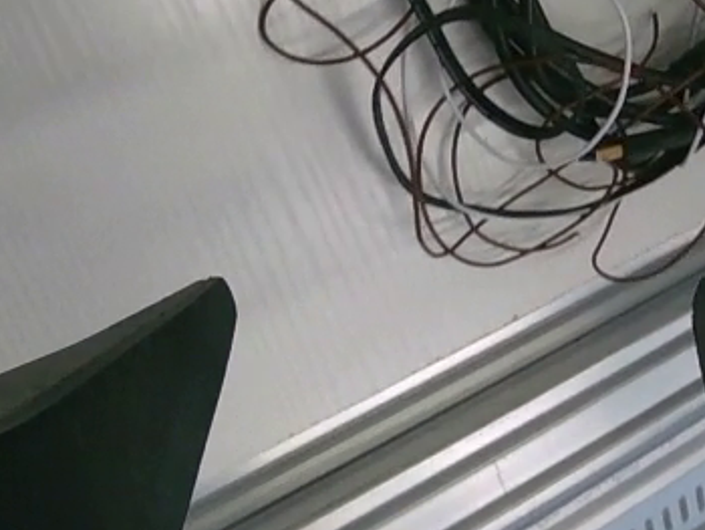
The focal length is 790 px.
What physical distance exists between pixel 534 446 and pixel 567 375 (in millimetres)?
36

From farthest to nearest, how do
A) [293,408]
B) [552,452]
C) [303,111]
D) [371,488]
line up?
[552,452], [371,488], [293,408], [303,111]

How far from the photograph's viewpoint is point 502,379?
13.58 inches

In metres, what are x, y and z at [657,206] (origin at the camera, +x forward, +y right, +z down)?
(0.338, 0.136, -0.026)

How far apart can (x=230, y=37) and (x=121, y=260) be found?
8.3cm

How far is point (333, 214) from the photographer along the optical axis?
29.3 cm

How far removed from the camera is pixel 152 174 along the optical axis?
0.27m

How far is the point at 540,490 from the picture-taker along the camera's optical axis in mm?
370

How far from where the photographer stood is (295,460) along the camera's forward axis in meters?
0.33

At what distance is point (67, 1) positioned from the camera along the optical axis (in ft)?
0.80

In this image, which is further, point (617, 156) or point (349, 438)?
point (349, 438)

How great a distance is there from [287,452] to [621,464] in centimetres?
16.9

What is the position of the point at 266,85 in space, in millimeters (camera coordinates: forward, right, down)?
(270, -28, -61)

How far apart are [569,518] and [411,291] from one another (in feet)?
0.51

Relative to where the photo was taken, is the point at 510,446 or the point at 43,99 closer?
the point at 43,99

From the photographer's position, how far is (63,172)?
0.26 metres

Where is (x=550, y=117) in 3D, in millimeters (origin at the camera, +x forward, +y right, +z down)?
(289, 75, -55)

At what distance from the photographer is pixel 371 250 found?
0.992 ft

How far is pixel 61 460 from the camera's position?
0.317 feet

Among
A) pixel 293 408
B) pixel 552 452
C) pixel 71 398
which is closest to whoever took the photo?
pixel 71 398

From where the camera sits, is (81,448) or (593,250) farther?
(593,250)

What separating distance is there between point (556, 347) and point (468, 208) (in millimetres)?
90

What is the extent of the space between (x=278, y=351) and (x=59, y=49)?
128 millimetres
